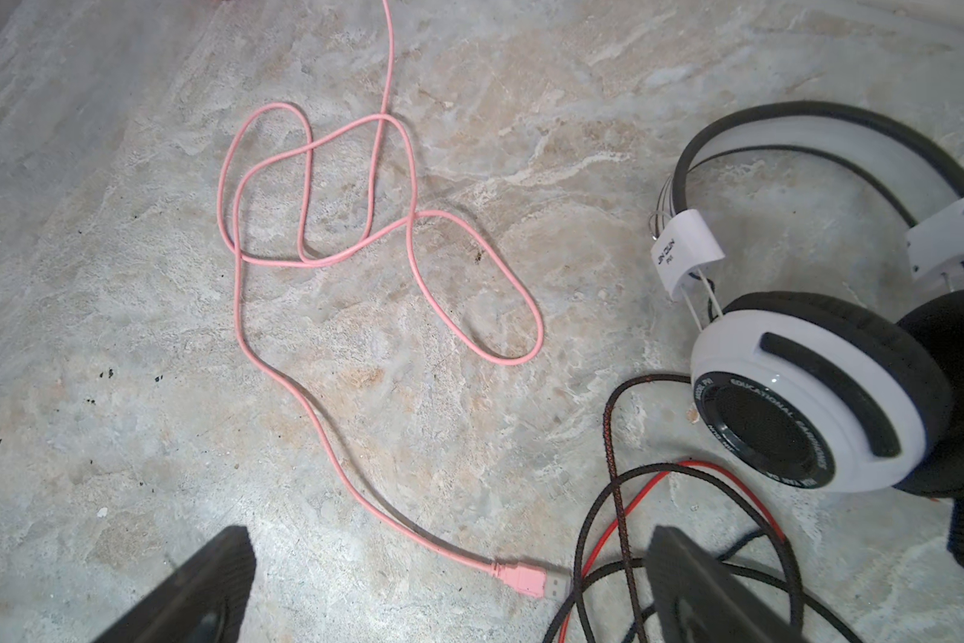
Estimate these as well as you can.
Question: Horizontal alignment with the plug near (527, 581) requires moving which way, left or right?
Answer: right

Question: Which way should I jog the tool to line it up with the white-and-black headphones near (796, 406), left or right?
Answer: right

Question: From the tips of the fingers, how far forward along the approach axis is the white-and-black headphones near (796, 406)?
Answer: 81 mm

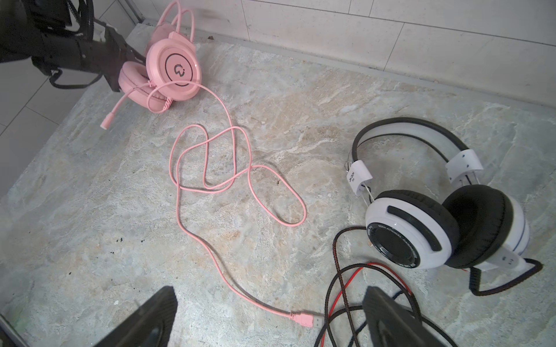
Question: Horizontal alignment with the white-and-black headphones near (421, 231) requires moving which way, left or right?
Answer: right

Question: Which way should I jog the tool to line it up with the pink plug near (303, 319), left or right?
Answer: right

Question: From the tips of the fingers, how far forward along the approach axis is the pink plug near (303, 319)?
Answer: 115 mm

